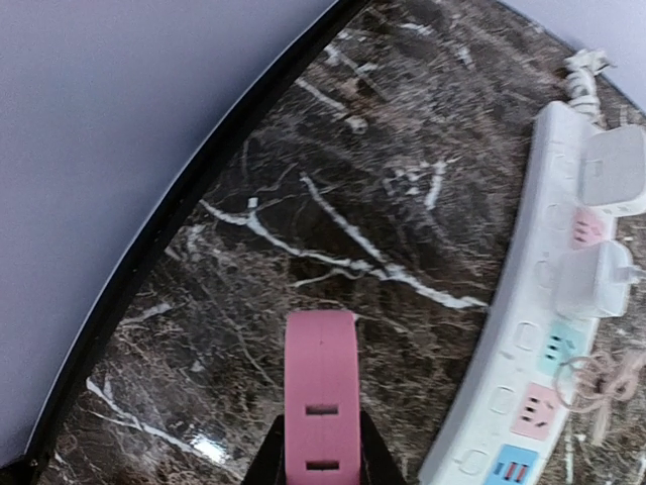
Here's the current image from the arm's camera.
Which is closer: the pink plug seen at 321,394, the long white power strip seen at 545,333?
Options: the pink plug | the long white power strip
the pink plug
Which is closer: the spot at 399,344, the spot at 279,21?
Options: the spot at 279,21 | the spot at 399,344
the spot at 399,344
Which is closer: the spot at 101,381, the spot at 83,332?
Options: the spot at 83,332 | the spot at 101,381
the spot at 101,381
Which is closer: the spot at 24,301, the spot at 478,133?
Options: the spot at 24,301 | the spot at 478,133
the spot at 24,301
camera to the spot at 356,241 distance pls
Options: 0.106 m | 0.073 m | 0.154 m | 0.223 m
0.223 m
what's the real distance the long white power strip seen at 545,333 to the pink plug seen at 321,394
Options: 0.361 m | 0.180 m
0.180 m
